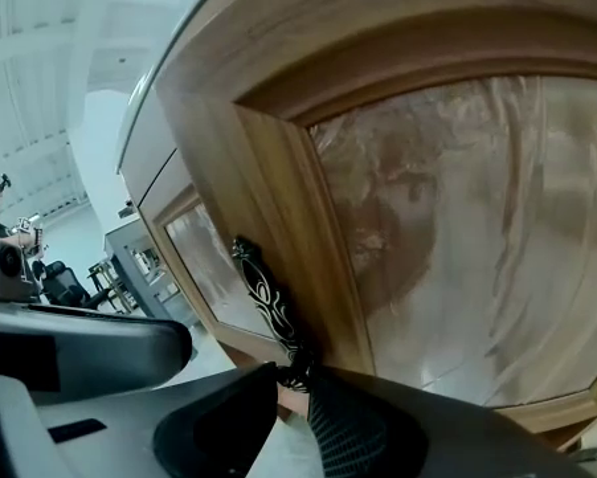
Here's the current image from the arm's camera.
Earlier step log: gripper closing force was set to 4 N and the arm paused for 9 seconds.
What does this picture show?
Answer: A close-up, wide-angle view of a gripper at a decorative handle on a wood-framed cabinet door, with a bright room in the background.
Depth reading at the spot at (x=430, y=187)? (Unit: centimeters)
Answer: 8.0 centimetres
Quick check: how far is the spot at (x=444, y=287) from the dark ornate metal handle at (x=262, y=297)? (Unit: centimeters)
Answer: 10.4 centimetres
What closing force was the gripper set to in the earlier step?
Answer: 4 N
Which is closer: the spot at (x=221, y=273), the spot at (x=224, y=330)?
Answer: The spot at (x=221, y=273)
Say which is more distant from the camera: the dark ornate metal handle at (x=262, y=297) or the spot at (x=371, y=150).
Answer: The dark ornate metal handle at (x=262, y=297)
